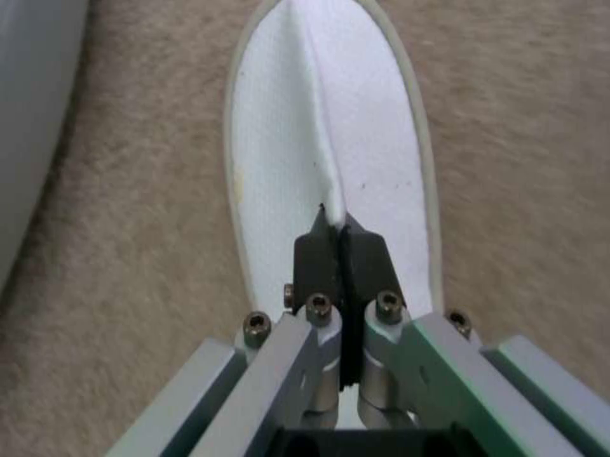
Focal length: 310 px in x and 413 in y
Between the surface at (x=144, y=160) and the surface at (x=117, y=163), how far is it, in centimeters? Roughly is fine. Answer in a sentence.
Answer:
As the crow flies, the surface at (x=117, y=163) to the surface at (x=144, y=160) is 2 cm.
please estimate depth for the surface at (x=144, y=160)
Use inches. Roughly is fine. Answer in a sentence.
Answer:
Seen from the camera, the surface at (x=144, y=160) lies at a depth of 8 in.
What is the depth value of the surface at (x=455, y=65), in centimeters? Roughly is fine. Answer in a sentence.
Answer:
The depth of the surface at (x=455, y=65) is 19 cm.
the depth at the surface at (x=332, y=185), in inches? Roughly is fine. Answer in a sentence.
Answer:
The estimated depth of the surface at (x=332, y=185) from the camera is 6 in.
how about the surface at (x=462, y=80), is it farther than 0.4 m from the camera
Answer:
no
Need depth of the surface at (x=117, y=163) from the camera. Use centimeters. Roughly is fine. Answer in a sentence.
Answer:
The distance from the camera to the surface at (x=117, y=163) is 21 cm.
